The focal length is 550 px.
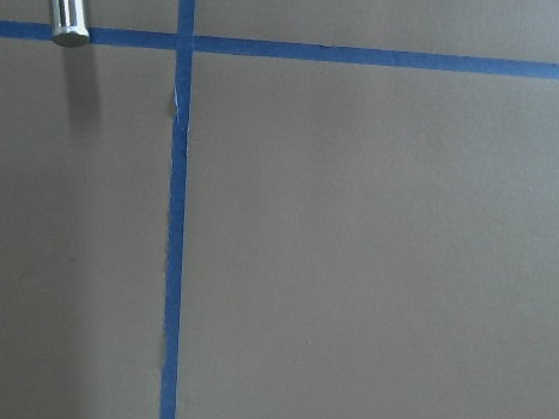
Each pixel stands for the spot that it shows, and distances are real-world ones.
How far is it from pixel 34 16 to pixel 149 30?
0.07m

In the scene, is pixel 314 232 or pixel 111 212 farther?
pixel 314 232

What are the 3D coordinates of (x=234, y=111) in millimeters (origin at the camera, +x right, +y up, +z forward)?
(-28, 61, 345)

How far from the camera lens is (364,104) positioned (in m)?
0.36

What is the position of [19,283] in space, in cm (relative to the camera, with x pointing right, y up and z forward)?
(-15.8, -4.5, 32.6)

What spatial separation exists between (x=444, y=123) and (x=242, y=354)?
198mm

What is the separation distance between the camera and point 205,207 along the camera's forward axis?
1.127 feet

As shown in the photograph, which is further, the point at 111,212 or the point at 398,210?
the point at 398,210

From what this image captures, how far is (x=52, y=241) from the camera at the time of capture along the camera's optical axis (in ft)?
1.08

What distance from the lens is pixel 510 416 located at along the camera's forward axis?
38.1 centimetres

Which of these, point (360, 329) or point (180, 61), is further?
point (360, 329)

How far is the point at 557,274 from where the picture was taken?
385 mm

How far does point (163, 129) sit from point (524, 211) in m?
0.24

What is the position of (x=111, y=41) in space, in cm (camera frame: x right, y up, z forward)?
(-10.2, 10.2, 33.2)

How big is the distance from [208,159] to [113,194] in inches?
2.47

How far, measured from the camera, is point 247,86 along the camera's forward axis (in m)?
0.35

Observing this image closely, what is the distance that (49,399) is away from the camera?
330 millimetres

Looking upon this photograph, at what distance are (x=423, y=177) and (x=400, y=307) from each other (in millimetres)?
85

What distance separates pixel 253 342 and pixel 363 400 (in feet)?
0.27

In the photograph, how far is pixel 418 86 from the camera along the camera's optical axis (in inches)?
14.38

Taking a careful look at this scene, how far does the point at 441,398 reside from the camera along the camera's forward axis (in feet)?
1.22
